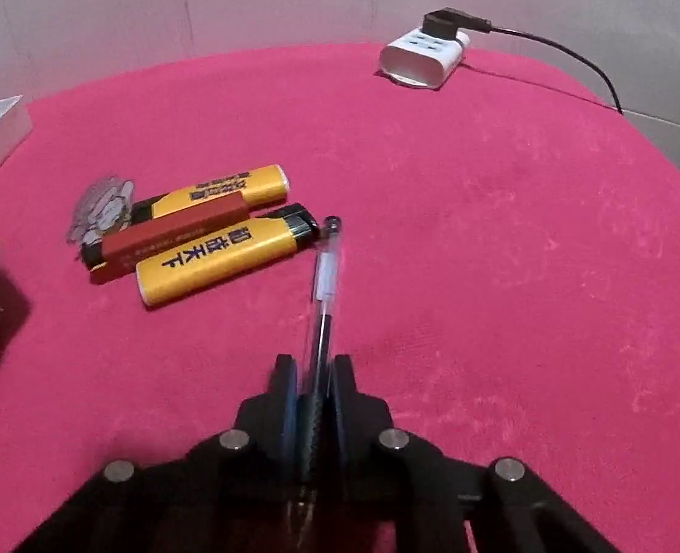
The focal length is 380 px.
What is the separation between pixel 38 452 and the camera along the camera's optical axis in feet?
0.313

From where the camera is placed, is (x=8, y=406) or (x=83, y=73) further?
(x=83, y=73)

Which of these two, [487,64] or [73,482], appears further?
[487,64]

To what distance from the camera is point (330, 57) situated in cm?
32.3

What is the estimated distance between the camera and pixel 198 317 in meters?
0.140

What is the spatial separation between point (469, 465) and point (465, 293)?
86mm

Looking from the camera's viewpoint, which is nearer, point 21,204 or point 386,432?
point 386,432

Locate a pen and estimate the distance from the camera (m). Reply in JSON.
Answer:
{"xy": [323, 295], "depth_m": 0.142}

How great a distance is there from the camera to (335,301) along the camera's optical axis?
0.146 meters

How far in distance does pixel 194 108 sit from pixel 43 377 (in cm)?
21.8

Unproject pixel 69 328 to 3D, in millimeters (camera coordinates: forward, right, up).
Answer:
(131, -116, -24)

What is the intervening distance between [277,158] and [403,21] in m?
0.269

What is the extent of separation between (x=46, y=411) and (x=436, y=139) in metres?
0.256

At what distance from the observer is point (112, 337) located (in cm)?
13.1

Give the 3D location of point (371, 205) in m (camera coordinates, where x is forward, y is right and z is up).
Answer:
(0.183, 0.016, 0.034)

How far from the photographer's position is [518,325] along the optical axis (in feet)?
0.461

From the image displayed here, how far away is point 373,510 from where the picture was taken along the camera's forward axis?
67mm

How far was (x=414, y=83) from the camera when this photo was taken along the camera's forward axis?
0.278 metres
